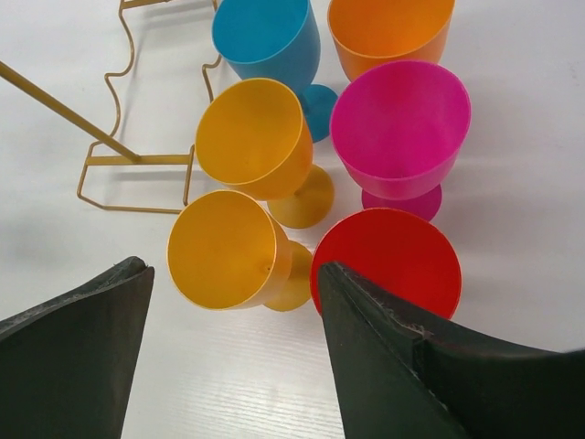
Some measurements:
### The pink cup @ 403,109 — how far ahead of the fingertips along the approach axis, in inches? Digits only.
6.6

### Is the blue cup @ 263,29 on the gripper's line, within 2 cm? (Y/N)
N

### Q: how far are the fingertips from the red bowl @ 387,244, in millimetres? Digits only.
132

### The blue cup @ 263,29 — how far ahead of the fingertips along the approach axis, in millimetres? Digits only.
253

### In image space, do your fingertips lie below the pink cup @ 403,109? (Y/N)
Y

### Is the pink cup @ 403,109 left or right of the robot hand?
right

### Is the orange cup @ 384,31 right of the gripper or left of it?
right

